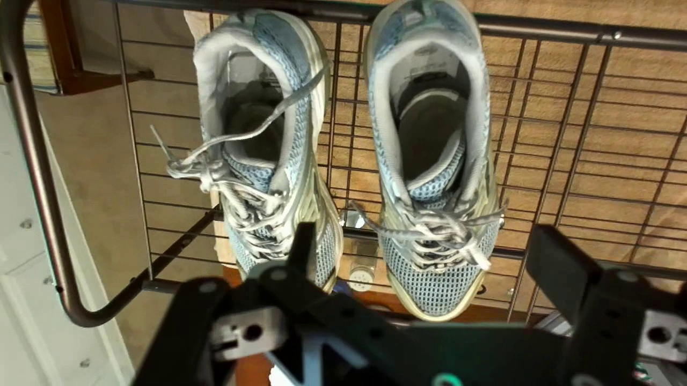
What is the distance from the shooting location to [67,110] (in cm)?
156.4

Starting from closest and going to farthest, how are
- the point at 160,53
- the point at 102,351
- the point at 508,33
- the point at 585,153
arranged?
the point at 508,33 < the point at 585,153 < the point at 160,53 < the point at 102,351

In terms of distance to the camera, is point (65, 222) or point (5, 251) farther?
point (65, 222)

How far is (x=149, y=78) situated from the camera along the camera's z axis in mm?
1457

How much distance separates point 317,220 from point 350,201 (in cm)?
37.7

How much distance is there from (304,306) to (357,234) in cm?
52.6

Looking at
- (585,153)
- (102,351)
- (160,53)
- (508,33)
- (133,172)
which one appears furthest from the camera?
(102,351)

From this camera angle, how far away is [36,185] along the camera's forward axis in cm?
28.4

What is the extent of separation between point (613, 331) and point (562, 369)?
2.3cm

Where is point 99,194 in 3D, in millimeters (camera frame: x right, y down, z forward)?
(-1055, 1, 1685)

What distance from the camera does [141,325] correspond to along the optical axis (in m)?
1.94

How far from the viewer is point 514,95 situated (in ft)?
1.90

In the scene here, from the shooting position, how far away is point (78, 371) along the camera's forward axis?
69.91 inches

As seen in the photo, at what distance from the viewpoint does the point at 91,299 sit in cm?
180.0

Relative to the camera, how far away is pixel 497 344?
90 millimetres

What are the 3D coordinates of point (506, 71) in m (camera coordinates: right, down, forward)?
(0.233, -0.178, 0.572)

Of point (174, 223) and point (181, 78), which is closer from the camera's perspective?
point (181, 78)

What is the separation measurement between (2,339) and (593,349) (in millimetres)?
1968

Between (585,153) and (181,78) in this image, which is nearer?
(585,153)

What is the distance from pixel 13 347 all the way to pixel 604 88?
6.609 feet

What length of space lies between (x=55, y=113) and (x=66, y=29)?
58.7 centimetres

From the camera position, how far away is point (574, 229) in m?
0.65

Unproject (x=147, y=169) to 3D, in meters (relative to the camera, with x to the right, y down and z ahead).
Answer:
(-0.813, -0.100, 1.615)
